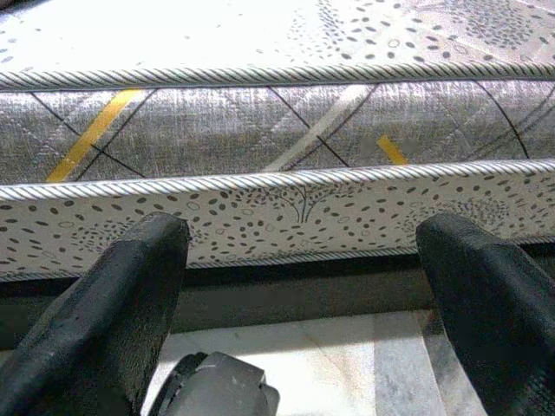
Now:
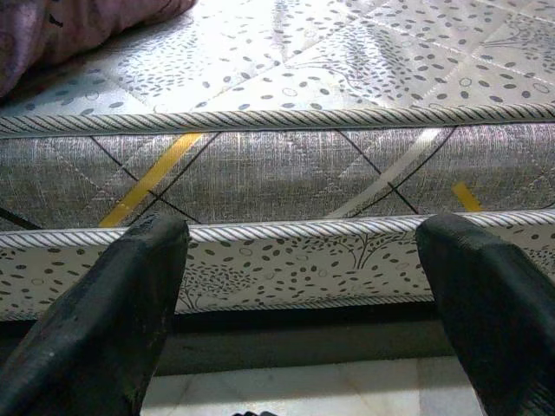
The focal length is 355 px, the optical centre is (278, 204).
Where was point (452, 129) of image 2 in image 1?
[374, 86]
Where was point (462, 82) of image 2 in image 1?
[391, 44]
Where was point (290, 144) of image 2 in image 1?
[223, 100]
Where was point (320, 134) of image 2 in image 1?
[252, 91]
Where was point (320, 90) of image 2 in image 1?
[256, 50]
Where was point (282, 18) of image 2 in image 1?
out of view
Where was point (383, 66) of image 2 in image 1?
[319, 28]
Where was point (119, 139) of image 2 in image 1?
[59, 95]
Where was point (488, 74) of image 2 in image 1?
[415, 36]
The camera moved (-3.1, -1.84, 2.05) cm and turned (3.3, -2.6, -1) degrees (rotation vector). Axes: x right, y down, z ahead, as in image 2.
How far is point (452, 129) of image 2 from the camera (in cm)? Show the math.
In image 1: (374, 86)
Lens distortion: small
With the camera's turn undone = (374, 86) rotated by (-3.3, 2.6, 1) degrees = (392, 109)
Disparity in x = 392 - 452 = -60 px
Pixels from centre = 392 - 278 = 114 px
Depth = (focal length * move right - pixels from centre * move ahead) / disparity = (355 * (-3.1) - 114 * 2.05) / (-60) = (-1100.5 - 233.7) / (-60) = -1334.2 / (-60) = 22.2 cm
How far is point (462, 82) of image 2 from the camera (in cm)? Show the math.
In image 1: (391, 44)
Lens distortion: small
With the camera's turn undone = (391, 44) rotated by (-3.3, 2.6, 1) degrees = (409, 68)
Disparity in x = 409 - 462 = -53 px
Pixels from centre = 409 - 278 = 131 px
Depth = (focal length * move right - pixels from centre * move ahead) / disparity = (355 * (-3.1) - 131 * 2.05) / (-53) = (-1100.5 - 268.55) / (-53) = -1369.05 / (-53) = 25.8 cm
